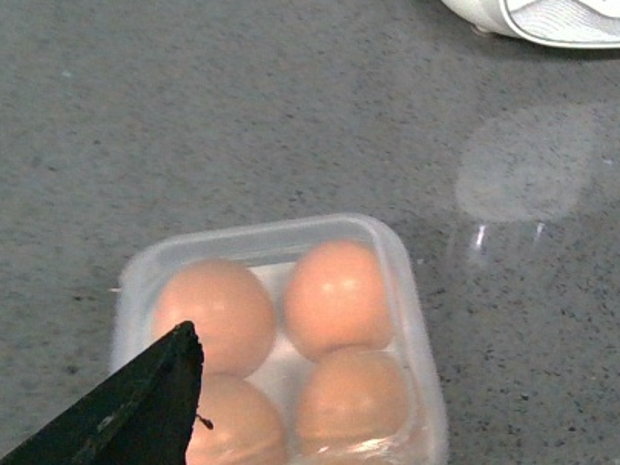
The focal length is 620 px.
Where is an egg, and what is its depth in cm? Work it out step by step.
Pixel: (214, 292)
Edges: (171, 280), (269, 351)
Span in the image = sqrt((269 - 171)^2 + (351 - 280)^2) = 121 px
Actual span: about 3.9 cm
Distance from the camera = focal length * actual span / span in the image = 620 * 3.9 / 121 = 20.0 cm
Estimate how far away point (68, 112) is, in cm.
32.7
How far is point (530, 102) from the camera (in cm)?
35.2
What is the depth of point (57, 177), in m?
0.297
